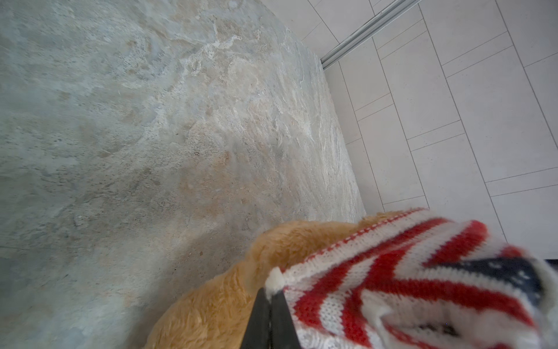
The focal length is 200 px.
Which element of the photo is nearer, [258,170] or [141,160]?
[141,160]

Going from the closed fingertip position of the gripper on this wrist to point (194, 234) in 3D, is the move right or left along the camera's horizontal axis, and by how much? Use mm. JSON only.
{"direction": "left", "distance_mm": 79}

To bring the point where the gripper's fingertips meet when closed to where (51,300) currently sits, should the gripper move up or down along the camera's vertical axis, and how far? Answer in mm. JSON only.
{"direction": "down", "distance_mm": 19}

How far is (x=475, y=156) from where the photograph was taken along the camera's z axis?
54.3 cm

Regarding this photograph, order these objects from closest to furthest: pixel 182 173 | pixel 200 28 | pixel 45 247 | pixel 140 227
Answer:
pixel 45 247
pixel 140 227
pixel 182 173
pixel 200 28

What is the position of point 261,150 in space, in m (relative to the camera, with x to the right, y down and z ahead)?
(-0.013, -0.055, 0.329)

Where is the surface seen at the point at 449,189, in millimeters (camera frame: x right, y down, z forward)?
(539, 10, 580)

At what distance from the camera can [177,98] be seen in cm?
23.4

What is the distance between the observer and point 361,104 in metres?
0.71

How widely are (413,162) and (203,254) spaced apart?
69.7 cm

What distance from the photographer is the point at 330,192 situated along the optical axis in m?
0.49

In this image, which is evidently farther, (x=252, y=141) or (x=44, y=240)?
(x=252, y=141)

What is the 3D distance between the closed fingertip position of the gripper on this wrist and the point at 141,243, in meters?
0.14

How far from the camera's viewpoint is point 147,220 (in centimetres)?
17.9

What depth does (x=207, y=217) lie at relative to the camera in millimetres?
224

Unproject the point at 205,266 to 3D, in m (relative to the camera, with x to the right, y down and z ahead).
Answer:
(-0.067, 0.080, 0.208)

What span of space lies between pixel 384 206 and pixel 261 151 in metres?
0.57

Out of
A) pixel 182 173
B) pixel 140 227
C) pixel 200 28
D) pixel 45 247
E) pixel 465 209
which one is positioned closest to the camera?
pixel 45 247

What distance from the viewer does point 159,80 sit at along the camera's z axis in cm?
22.4

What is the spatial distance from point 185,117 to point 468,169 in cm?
74.0

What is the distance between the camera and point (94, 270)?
144 mm

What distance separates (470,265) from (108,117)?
27.0cm

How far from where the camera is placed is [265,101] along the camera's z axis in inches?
14.86

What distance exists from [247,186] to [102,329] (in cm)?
19.4

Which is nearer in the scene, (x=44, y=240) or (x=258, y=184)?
(x=44, y=240)

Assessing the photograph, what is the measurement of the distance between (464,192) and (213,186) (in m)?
0.71

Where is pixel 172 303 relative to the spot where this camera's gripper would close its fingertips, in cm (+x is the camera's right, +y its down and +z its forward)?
(-8.7, 4.9, 8.2)
